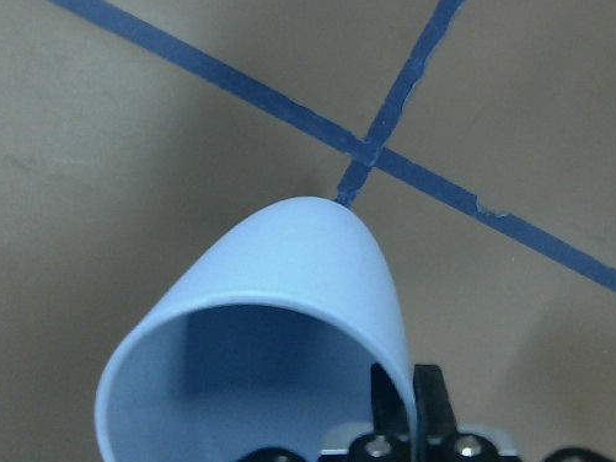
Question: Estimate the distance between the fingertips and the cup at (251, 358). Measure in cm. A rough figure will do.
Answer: 6 cm

